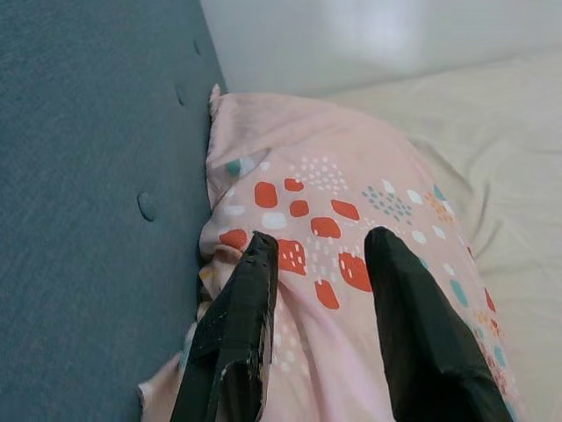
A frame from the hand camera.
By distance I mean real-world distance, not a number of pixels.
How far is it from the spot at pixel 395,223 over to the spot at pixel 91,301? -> 29.4 cm
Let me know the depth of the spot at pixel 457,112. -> 81.2 cm
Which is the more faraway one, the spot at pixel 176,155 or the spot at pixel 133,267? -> the spot at pixel 176,155
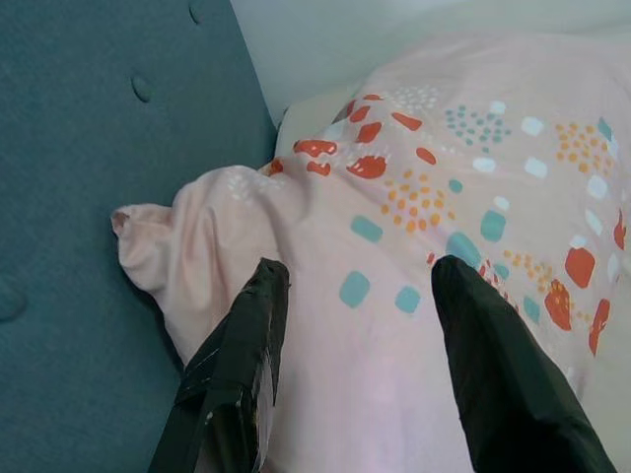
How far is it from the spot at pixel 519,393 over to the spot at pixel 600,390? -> 38.5 cm
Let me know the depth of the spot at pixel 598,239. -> 33.1 cm
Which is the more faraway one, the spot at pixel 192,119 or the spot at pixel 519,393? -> the spot at pixel 192,119
